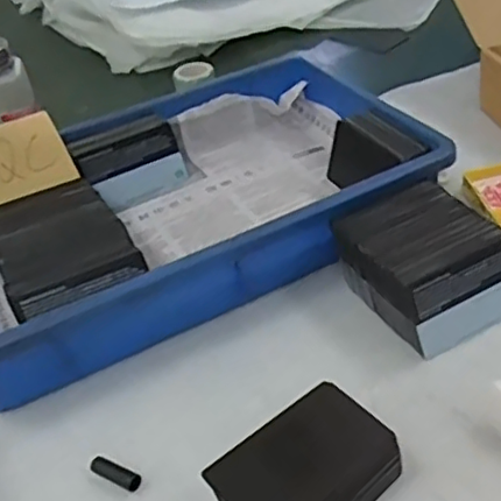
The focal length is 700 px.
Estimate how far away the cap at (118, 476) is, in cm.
39.3
